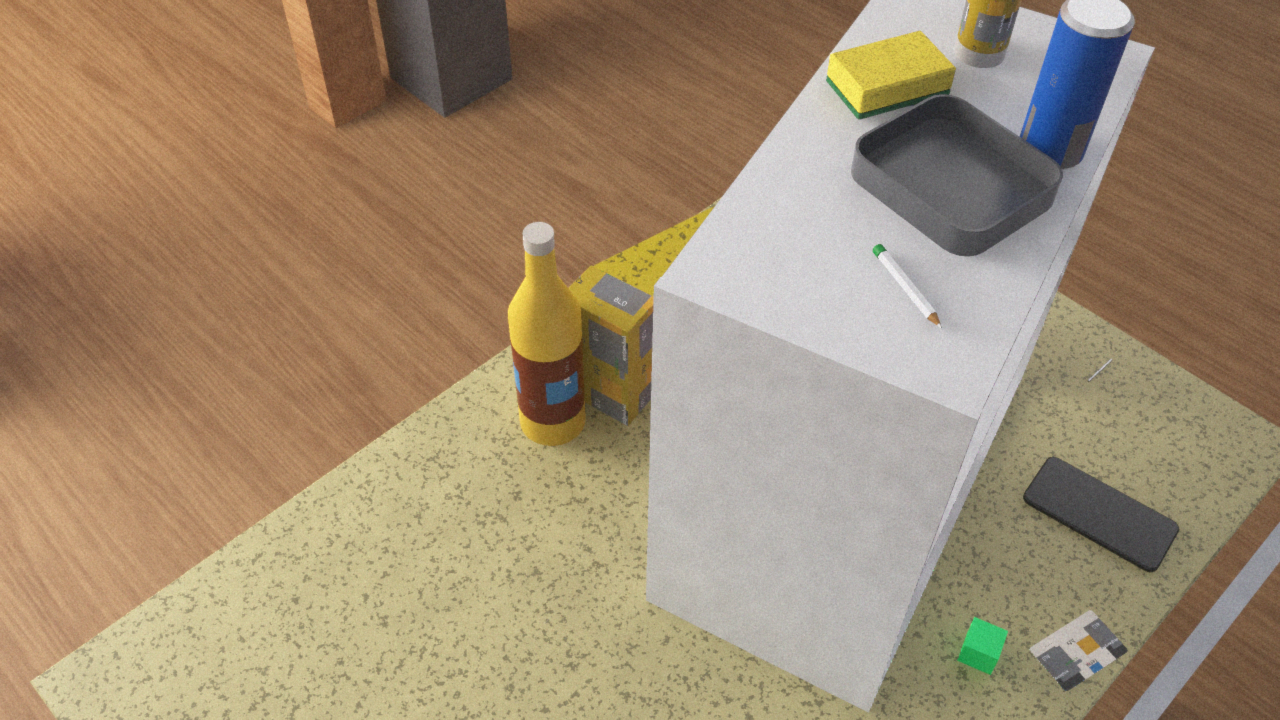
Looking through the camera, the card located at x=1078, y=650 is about 48.3 inches away.
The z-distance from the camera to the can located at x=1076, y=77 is 35.6 inches.
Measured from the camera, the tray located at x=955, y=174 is 38.1 inches away.
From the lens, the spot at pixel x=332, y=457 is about 85.5 inches away.
